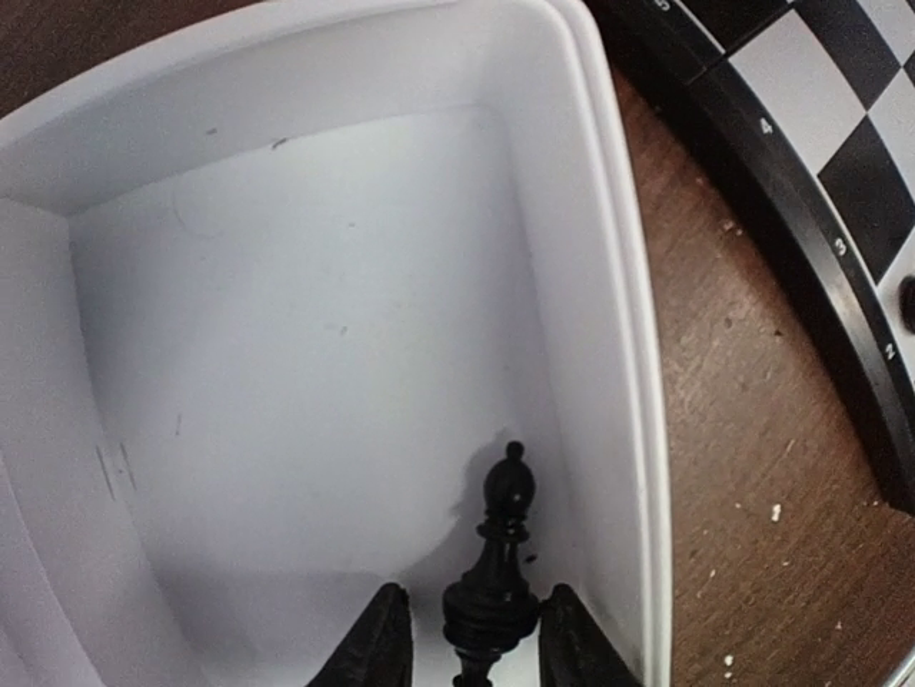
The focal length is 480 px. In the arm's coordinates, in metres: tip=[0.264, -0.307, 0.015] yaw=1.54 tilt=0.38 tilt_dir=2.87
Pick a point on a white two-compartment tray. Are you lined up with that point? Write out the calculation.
White two-compartment tray: at (322, 251)
Spot straight below the gripper: (475, 606)
Offset right in the picture ≈ -0.029 m
Offset up in the picture ≈ 0.073 m
Picture right, in the arm's axes = (cos(yaw), sin(yaw)) = (cos(1.54), sin(1.54)) = (0.031, 1.000)
Picture up, in the arm's axes = (-sin(yaw), cos(yaw)) = (-1.000, 0.031)
Move = offset right × picture right + offset up × picture up = -0.029 × (0.031, 1.000) + 0.073 × (-1.000, 0.031) = (-0.074, -0.027) m
New position = tip + move = (0.264, -0.307) + (-0.074, -0.027) = (0.190, -0.334) m
Distance to move = √((-0.074)² + (-0.027)²) = 0.079 m
Lined up (within 0.02 m)? 0.079 ≥ 0.02, so no
